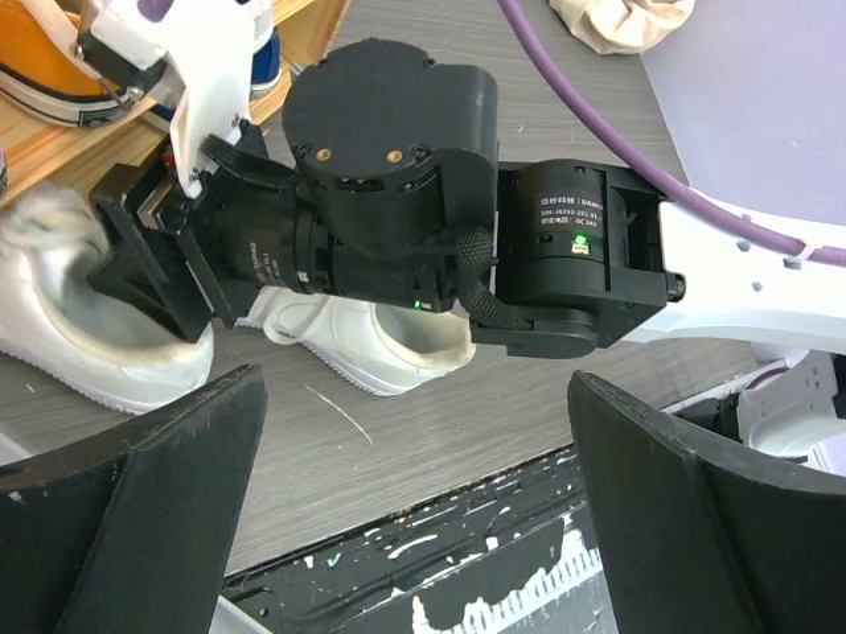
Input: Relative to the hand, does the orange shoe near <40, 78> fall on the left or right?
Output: left
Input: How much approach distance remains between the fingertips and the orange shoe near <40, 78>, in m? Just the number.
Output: 0.161
